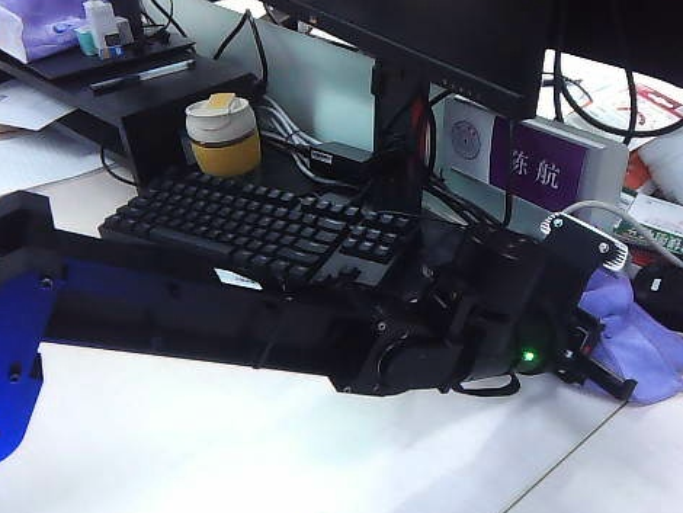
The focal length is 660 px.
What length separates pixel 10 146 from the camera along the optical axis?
1042 mm

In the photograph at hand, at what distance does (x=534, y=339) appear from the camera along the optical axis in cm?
50.1

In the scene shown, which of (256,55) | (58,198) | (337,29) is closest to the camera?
(337,29)

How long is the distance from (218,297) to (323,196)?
501 millimetres

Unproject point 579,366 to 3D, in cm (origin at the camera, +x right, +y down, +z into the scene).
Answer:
(18.7, 8.7, 51.2)

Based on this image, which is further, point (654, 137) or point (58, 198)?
point (58, 198)

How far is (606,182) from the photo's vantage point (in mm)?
605

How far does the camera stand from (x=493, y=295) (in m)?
0.440

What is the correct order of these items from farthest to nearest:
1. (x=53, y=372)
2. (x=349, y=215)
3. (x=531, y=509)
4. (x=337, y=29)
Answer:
(x=349, y=215)
(x=53, y=372)
(x=337, y=29)
(x=531, y=509)

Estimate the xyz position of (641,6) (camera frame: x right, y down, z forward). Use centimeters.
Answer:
(27.8, -23.1, 61.1)

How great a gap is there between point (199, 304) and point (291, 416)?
236 mm

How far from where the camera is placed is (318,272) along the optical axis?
0.663m

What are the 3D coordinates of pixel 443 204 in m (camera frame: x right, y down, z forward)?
(0.118, -0.060, 0.759)

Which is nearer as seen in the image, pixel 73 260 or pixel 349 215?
pixel 73 260

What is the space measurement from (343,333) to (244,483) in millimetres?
177

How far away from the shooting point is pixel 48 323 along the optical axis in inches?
12.72

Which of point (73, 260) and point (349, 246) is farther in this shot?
point (349, 246)

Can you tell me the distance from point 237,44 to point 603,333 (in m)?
0.698

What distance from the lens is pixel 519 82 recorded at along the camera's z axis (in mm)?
395

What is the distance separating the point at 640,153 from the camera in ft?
2.238

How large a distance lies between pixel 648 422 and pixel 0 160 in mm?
929

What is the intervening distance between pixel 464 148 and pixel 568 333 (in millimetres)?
277

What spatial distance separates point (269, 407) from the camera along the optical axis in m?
0.572
